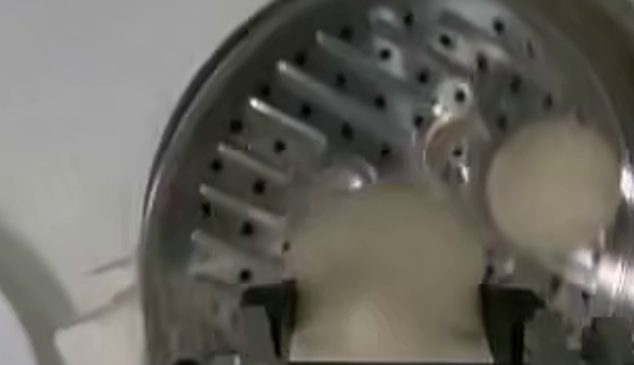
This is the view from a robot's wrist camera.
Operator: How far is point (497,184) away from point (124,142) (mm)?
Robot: 261 mm
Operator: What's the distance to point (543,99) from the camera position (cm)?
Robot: 38.3 cm
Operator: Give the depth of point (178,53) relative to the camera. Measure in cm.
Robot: 48.2 cm
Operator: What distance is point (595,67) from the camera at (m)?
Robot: 0.374 m
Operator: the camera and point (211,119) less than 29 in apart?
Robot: yes
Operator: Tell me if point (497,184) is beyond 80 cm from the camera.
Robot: no
